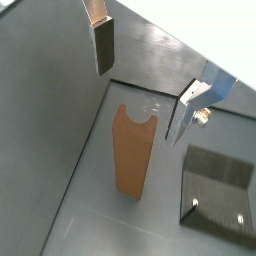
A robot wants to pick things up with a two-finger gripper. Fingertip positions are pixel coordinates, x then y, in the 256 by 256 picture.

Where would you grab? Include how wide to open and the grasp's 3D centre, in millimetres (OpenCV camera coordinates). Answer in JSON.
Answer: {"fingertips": [[109, 129], [159, 154]], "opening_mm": 69, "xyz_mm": [11, 12, 202]}

